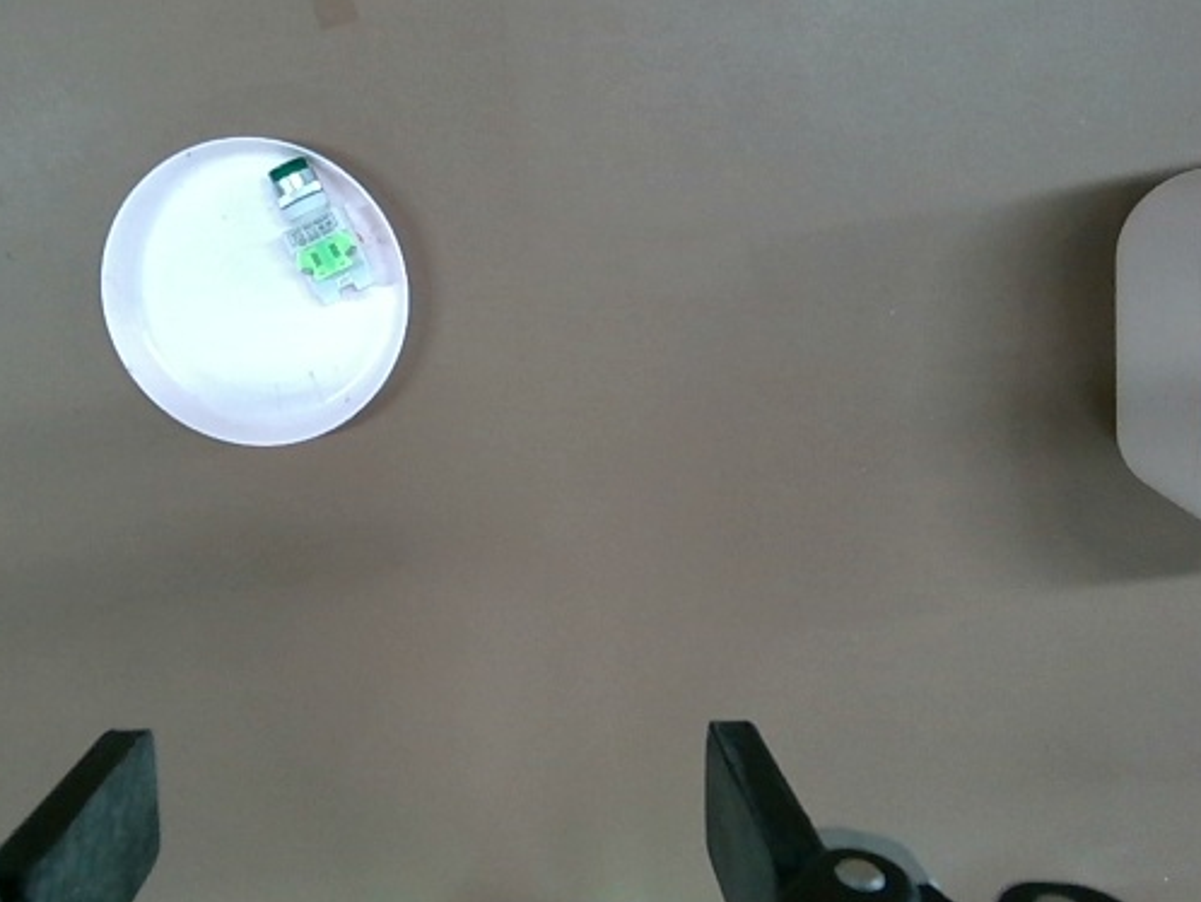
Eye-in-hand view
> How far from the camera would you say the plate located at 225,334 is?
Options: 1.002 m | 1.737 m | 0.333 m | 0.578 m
0.578 m
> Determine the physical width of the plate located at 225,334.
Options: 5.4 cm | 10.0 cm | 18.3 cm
18.3 cm
